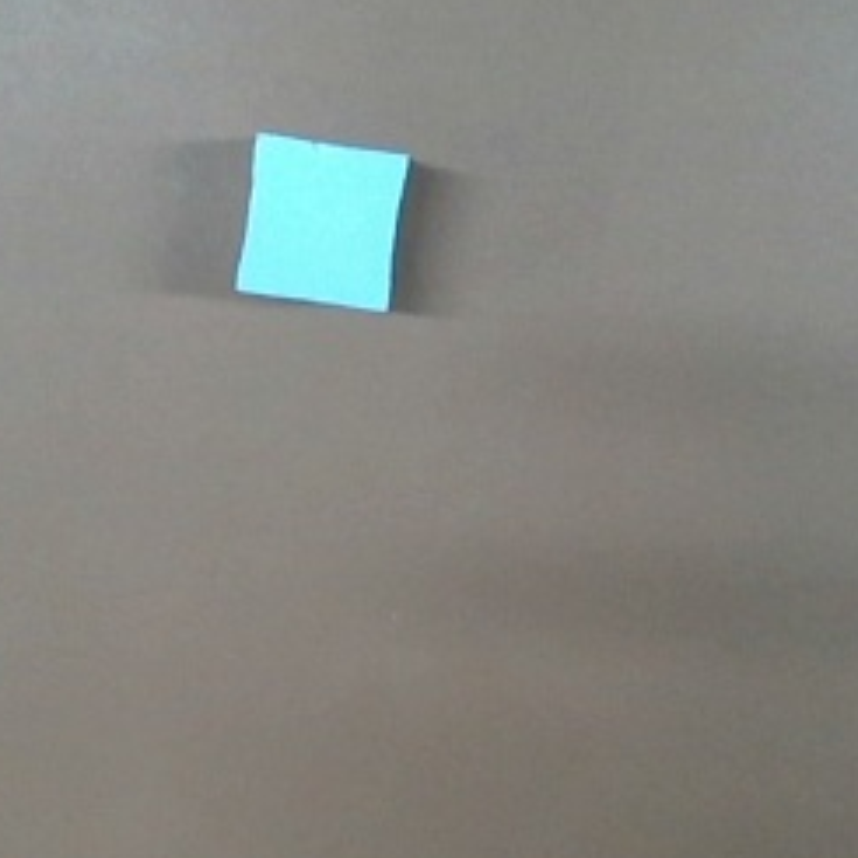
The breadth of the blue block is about 2 inches.
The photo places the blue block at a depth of 20 inches.
